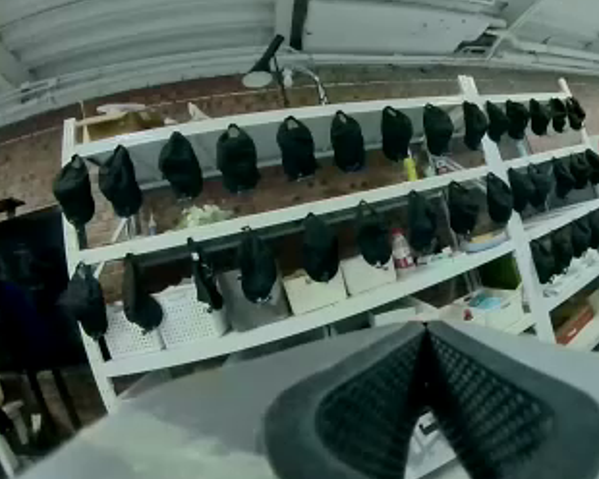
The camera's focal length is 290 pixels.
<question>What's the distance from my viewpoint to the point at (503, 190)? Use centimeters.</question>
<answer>109.3 centimeters</answer>
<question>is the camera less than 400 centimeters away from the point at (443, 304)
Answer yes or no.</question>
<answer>Yes</answer>
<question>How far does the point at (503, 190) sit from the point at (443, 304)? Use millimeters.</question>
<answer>894 millimeters</answer>
